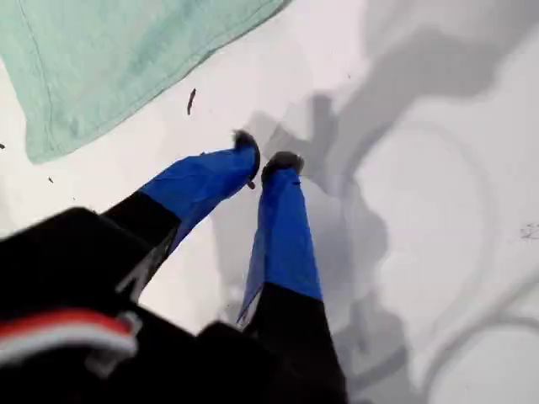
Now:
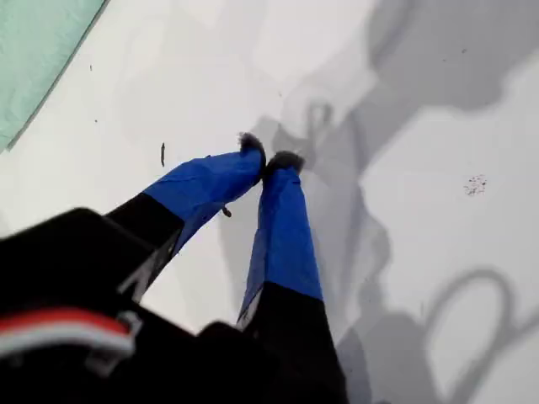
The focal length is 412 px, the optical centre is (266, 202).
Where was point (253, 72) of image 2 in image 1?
[322, 45]
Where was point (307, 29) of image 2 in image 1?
[405, 15]
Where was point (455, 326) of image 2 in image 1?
[465, 360]
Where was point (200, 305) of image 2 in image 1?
[196, 269]
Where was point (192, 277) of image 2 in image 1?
[193, 240]
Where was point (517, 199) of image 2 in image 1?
out of view
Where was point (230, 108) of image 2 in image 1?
[283, 77]
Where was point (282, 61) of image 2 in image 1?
[362, 43]
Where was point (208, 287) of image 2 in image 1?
[209, 254]
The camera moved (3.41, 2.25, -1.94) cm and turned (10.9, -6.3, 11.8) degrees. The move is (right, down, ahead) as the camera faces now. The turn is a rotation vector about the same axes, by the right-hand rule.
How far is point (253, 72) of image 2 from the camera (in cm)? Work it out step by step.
Match in image 1: (322, 45)
Lens distortion: small
With the camera's turn undone = (322, 45) rotated by (-10.9, 6.3, -11.8) degrees = (340, 115)
Shift in x = 340 − 253 = 87 px
Pixels from centre = 340 − 266 = 74 px
Depth = (focal length × move right − pixels from centre × move ahead) ÷ shift = (412 × 3.41 − 74 × (-1.94)) ÷ 87 = (1404.92 − (-143.56)) ÷ 87 = 1548.48 ÷ 87 = 17.8 cm
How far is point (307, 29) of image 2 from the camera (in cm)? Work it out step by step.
Match in image 1: (405, 15)
Lens distortion: small
With the camera's turn undone = (405, 15) rotated by (-10.9, 6.3, -11.8) degrees = (413, 70)
Shift in x = 413 − 307 = 106 px
Pixels from centre = 413 − 266 = 147 px
Depth = (focal length × move right − pixels from centre × move ahead) ÷ shift = (412 × 3.41 − 147 × (-1.94)) ÷ 106 = (1404.92 − (-285.18)) ÷ 106 = 1690.1 ÷ 106 = 15.9 cm
